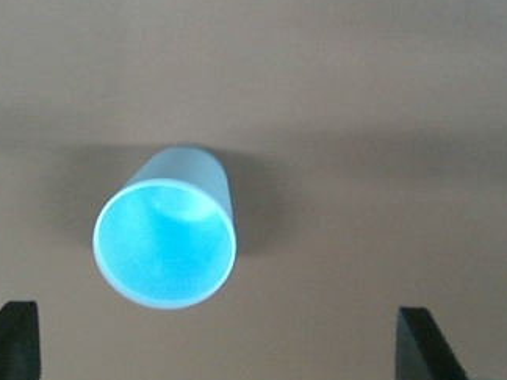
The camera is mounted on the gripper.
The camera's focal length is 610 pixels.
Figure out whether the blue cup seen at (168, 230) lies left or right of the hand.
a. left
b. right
a

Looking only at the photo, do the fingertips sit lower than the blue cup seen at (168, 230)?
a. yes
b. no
a

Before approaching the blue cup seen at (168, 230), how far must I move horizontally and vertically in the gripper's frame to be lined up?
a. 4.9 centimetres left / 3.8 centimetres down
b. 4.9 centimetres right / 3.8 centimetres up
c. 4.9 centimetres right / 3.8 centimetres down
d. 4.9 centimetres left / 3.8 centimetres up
a

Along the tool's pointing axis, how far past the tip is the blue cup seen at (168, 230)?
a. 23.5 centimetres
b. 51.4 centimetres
a

